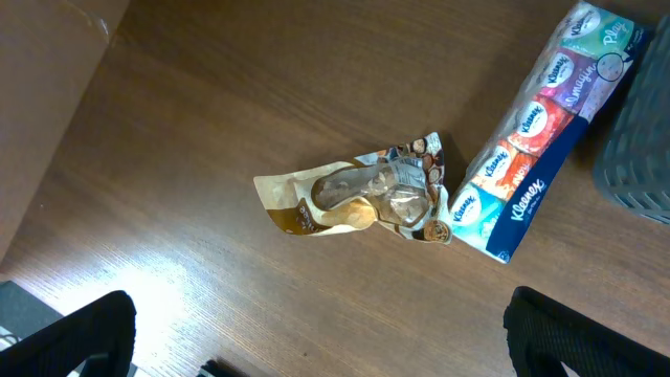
If you measured from the camera, would pixel [136, 261] or pixel [550, 229] be closer?
=> Pixel [550, 229] is nearer the lens.
Next: pixel [345, 168] or pixel [108, 22], which is closer to the camera?
=> It looks like pixel [345, 168] is nearer.
Looking at this photo, what's the depth of pixel [99, 71]?
=> 50.3 cm.
Not the pixel distance, the real one: how far is pixel [136, 261] from pixel [345, 168]?
=> It's about 31.3 cm.
Estimate depth: pixel [488, 335].
=> 37.5 cm from the camera.
Can you measure pixel [488, 335] to pixel [108, 22]?
=> I get 65.9 cm.
